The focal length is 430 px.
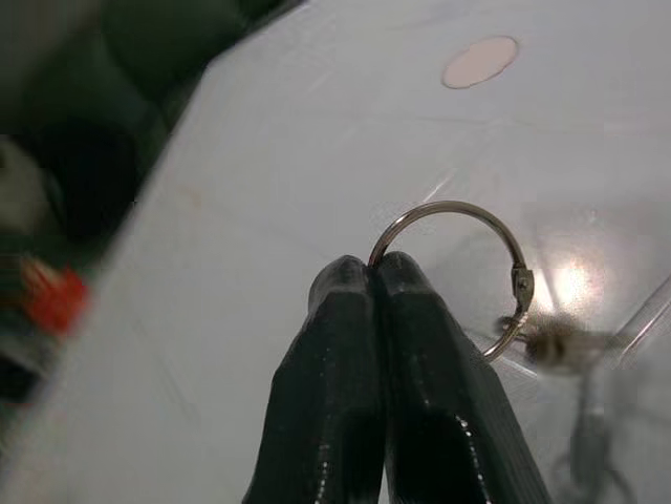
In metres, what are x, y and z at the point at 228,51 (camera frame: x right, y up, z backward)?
(-0.172, 0.317, -0.692)

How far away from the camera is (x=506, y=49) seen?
0.272 m

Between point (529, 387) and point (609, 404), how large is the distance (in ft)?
0.072

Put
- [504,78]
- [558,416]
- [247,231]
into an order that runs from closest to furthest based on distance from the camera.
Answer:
[558,416]
[504,78]
[247,231]

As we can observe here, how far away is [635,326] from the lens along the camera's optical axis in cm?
13.5

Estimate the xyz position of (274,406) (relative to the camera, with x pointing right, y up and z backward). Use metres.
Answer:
(-0.009, -0.023, -0.062)

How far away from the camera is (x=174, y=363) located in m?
0.253

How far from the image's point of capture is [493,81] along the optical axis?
0.259 meters

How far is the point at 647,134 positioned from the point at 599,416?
121mm

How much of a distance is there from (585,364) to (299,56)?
0.451m

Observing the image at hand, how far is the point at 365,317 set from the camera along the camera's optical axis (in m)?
0.070

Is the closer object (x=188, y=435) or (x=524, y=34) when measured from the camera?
(x=188, y=435)

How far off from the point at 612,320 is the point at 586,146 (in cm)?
8.9

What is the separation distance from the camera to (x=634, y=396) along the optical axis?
125 millimetres

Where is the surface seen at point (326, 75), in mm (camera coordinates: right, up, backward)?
(-7, 164, -407)

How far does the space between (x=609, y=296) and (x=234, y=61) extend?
0.628 metres

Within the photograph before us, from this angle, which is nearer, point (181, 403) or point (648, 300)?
point (648, 300)

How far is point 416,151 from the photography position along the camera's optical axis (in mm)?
256

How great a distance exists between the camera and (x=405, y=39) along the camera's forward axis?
362mm

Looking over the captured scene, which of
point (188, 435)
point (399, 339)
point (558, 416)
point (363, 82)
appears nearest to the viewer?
point (399, 339)

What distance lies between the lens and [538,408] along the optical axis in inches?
5.32

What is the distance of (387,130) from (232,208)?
0.135 meters

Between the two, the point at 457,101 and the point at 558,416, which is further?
the point at 457,101
